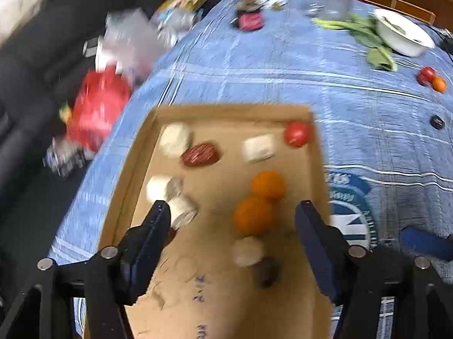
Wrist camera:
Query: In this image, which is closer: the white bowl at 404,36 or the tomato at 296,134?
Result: Going with the tomato.
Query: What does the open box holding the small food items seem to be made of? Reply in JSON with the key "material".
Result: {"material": "cardboard"}
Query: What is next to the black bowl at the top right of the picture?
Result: The bowl is white, not black, and there are green leaves next to it.
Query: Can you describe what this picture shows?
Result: Two dark gripper fingers reach over an open box of small red, orange, white and dark food items on a blue cloth, with a bowl, green leaves and other items further back and plastic bags off to the left.
